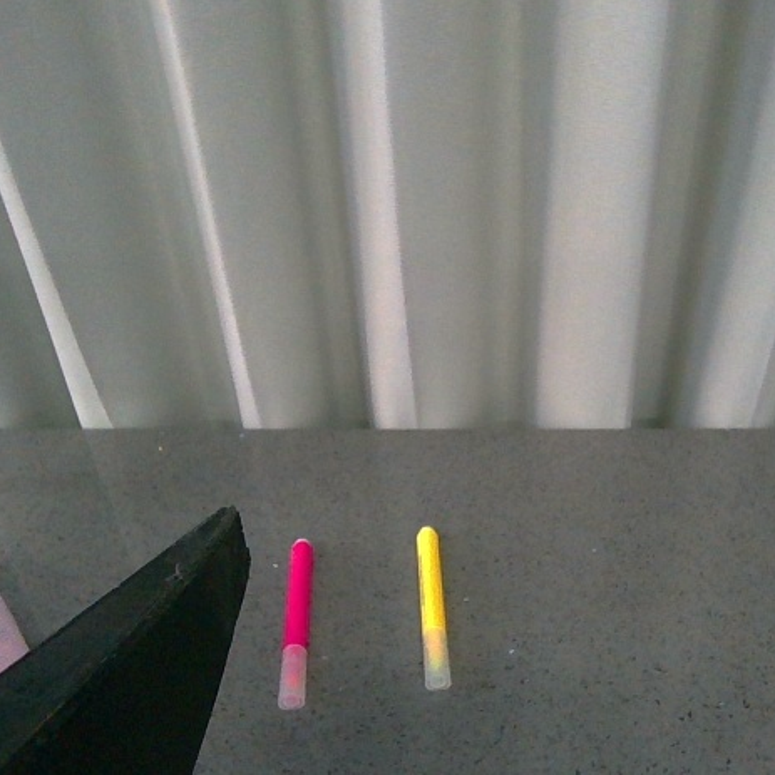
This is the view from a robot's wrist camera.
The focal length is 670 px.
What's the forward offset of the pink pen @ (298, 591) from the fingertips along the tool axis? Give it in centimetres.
That'd be 24 centimetres.
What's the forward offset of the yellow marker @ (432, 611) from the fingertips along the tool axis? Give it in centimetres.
That'd be 23 centimetres.
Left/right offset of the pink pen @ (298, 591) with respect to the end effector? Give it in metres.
Should be 0.12 metres left.
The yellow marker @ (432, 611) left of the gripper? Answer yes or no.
Yes
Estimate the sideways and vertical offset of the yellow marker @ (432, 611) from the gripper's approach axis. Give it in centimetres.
Go 2 centimetres left and 28 centimetres down.
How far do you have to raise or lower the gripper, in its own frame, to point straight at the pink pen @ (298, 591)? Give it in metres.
Move 0.28 metres down.
